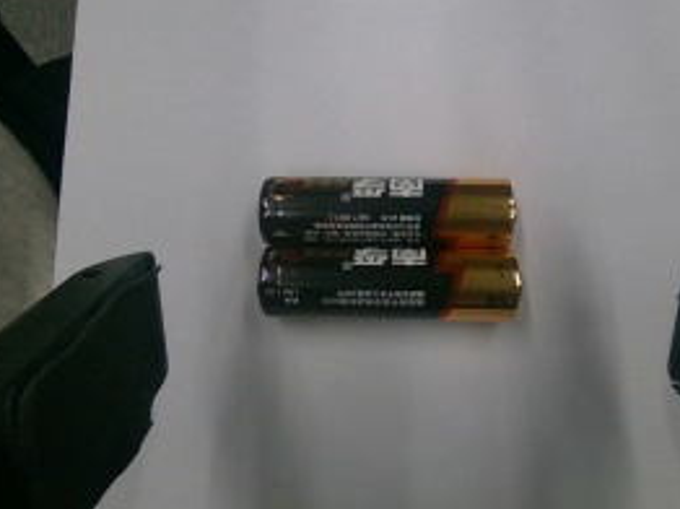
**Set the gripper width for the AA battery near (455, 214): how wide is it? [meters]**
Just about 0.013 metres.

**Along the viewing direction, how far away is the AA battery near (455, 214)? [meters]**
0.108 metres.

